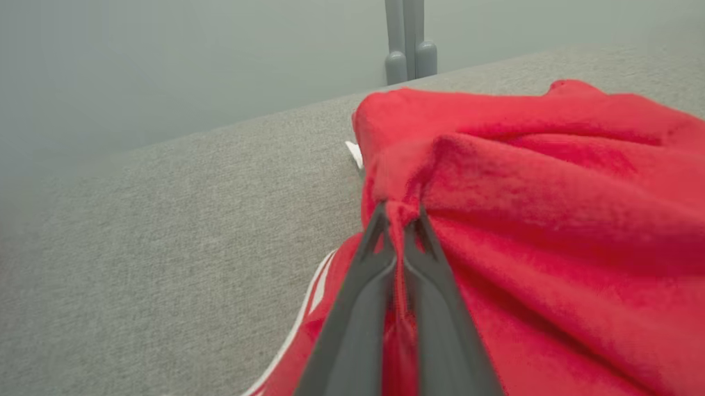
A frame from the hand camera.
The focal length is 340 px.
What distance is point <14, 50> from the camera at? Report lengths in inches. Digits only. 17.0
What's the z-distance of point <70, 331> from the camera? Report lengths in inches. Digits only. 6.4
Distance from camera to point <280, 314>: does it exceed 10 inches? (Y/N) N.
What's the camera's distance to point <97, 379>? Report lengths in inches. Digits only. 5.8
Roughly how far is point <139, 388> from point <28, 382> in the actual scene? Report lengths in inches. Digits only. 2.1
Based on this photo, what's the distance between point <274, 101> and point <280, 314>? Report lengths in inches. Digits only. 19.4
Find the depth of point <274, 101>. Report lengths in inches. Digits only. 23.0
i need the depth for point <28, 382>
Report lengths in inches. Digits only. 5.9
